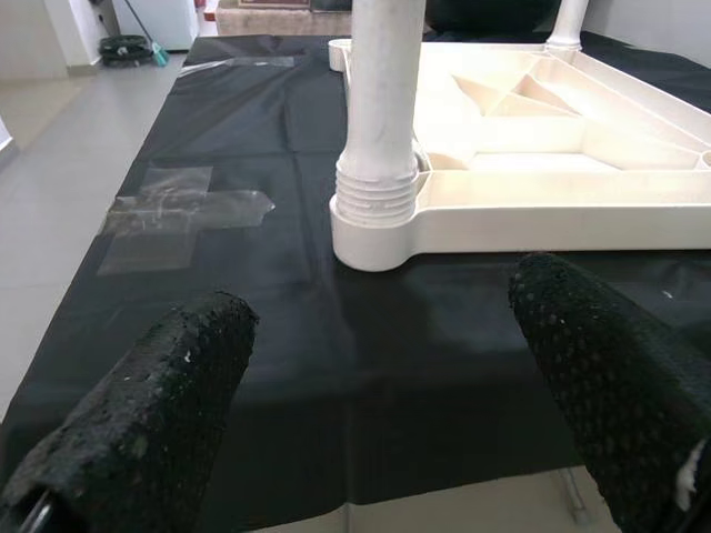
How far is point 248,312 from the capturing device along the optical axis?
9.9cm

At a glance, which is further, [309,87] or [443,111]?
[309,87]

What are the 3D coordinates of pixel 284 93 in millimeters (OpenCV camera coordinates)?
(-87, -203, 533)

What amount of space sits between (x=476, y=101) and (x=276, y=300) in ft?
1.133

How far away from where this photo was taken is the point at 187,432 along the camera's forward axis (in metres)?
0.066

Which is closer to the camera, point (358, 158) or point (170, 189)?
point (358, 158)

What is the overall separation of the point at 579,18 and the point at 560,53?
58 mm

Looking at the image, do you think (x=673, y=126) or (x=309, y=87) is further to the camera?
(x=309, y=87)

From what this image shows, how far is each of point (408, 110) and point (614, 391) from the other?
18.5 cm

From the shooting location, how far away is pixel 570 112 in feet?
1.397

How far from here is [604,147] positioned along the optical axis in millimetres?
396

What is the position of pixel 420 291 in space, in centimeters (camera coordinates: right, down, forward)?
(3.5, 1.5, 25.5)

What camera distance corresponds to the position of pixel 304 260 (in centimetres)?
27.6

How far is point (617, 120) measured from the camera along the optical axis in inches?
17.69

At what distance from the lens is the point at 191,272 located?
0.266 meters

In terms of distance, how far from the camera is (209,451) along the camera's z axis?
0.075 m

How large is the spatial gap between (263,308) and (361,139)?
0.336 feet
